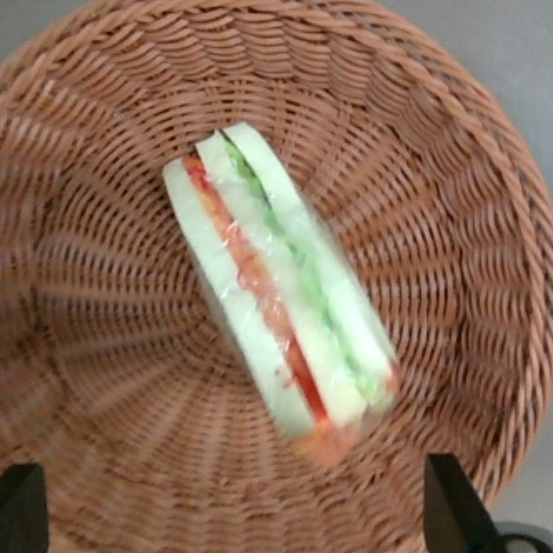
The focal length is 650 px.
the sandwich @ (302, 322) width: 5.0 centimeters.
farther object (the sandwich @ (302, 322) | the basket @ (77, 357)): The basket.
